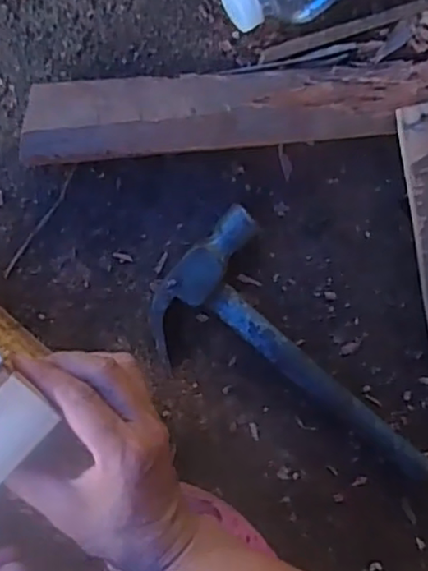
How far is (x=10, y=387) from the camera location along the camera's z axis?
1.102ft

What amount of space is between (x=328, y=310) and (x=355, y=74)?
168mm

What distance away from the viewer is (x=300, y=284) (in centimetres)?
46.8

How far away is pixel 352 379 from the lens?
477 millimetres

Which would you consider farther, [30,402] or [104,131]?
[104,131]

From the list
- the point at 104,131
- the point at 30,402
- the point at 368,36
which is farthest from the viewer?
the point at 368,36

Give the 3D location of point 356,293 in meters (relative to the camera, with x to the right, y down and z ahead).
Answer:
(0.105, 0.006, 0.474)

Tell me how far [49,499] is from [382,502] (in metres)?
0.26

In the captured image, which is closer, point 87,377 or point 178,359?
point 87,377

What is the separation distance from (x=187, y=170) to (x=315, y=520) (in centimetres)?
27.4

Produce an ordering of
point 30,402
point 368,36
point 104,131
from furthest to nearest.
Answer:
point 368,36 > point 104,131 > point 30,402

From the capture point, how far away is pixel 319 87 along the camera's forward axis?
0.44 metres

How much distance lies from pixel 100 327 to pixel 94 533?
150mm

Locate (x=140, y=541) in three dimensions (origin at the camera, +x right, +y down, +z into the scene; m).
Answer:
(-0.040, 0.137, 0.344)

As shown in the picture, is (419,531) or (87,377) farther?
(419,531)

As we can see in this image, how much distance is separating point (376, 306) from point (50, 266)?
0.782 feet

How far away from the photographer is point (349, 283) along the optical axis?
1.551 feet

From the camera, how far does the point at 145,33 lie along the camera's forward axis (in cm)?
44.6

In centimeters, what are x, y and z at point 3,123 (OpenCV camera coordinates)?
(-14.6, -11.2, 44.0)

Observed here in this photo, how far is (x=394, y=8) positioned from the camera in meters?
0.46

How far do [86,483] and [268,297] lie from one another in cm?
19.0

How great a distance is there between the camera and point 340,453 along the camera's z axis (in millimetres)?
477

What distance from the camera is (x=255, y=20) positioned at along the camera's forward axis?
0.42 meters
